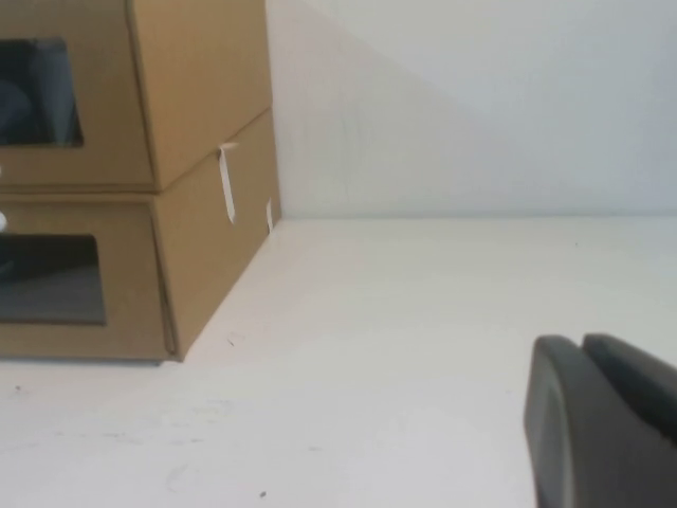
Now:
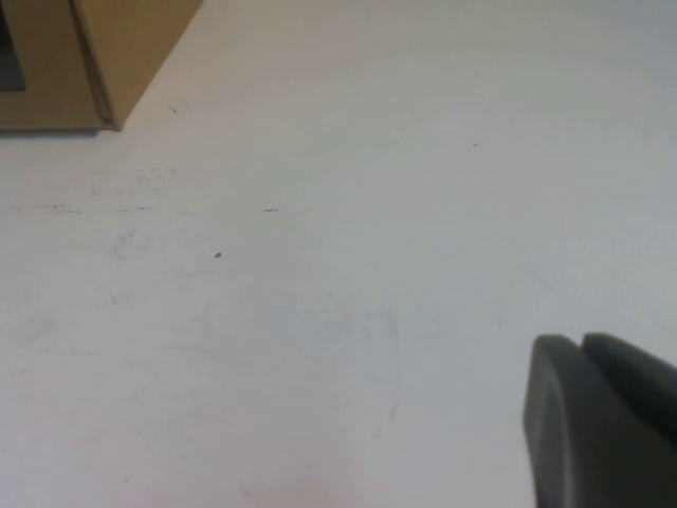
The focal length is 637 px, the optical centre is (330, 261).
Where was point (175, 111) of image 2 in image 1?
[232, 344]
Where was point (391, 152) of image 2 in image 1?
[428, 394]
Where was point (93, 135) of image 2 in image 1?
[158, 365]
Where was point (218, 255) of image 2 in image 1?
[263, 494]
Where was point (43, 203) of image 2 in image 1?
[107, 431]
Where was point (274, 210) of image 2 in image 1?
[317, 447]
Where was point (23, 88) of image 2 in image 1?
[104, 323]
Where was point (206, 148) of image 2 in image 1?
[258, 381]
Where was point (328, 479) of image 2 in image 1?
out of view
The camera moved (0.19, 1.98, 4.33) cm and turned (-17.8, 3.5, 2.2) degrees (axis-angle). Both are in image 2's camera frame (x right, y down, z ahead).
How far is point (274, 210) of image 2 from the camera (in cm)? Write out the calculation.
In image 1: (317, 447)
Lens distortion: small
With the camera's turn undone = (317, 447) rotated by (17.8, -3.5, -2.2) degrees = (282, 245)
Disparity in y = 245 - 210 = 35 px
Pixels from centre = 245 - 261 = -16 px
Depth = (focal length × move down - pixels from centre × move ahead) / disparity = (637 × 1.98 - (-16) × 4.33) / 35 = (1261.26 - (-69.28)) / 35 = 1330.54 / 35 = 38.0 cm
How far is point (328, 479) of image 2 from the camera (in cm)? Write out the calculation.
In image 1: out of view, so can't triangulate
Depth ≈ 24.6 cm
